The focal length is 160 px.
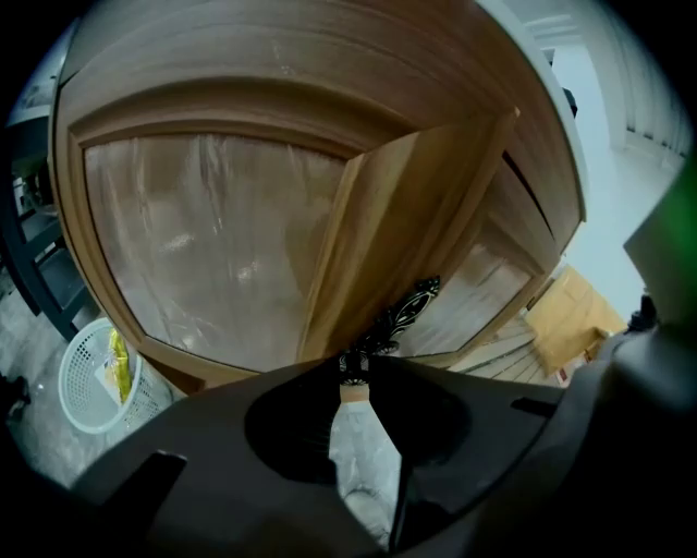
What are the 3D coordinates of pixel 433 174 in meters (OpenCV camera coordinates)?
(0.039, -0.048, 0.065)

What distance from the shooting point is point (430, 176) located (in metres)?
0.065

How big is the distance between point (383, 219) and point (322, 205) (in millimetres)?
29

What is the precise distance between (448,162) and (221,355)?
225 mm

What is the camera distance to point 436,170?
64mm

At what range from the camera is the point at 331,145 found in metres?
0.054

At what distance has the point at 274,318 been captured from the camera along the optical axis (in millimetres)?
109

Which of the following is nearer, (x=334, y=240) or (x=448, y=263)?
(x=334, y=240)

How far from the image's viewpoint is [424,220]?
79 millimetres

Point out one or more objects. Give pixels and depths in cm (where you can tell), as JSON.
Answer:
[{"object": "ornate black handle", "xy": [405, 312]}, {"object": "flat door", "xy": [207, 240], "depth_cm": 7.0}]

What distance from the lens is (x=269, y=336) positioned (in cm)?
11.7

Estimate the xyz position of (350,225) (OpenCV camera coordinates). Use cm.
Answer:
(0.0, -2.5, 7.4)

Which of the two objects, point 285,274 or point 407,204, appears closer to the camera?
point 407,204

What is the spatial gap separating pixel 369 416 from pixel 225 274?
2.126ft

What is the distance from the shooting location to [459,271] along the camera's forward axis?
0.121 m

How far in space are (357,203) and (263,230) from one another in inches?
2.05

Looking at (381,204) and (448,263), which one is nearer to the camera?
(381,204)

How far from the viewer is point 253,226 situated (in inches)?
2.69
